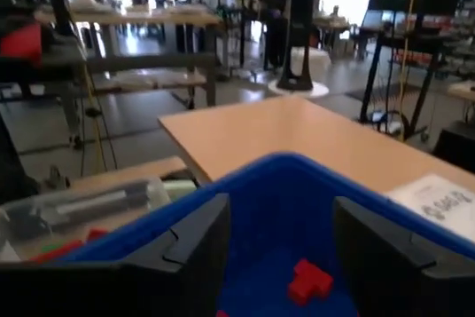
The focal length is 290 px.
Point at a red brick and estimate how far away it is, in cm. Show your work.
Position in the image: (308, 281)
Edges: (293, 277), (326, 297)
Size in pixels = √((326 − 293)² + (297 − 277)²) = 39 px
Physical size ≈ 6.0 cm
Depth = focal length × physical size ÷ size in pixels = 290 × 6.0 ÷ 39 = 44.6 cm
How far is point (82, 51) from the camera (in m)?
0.90
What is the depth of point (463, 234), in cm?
62.4
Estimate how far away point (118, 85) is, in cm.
230.2
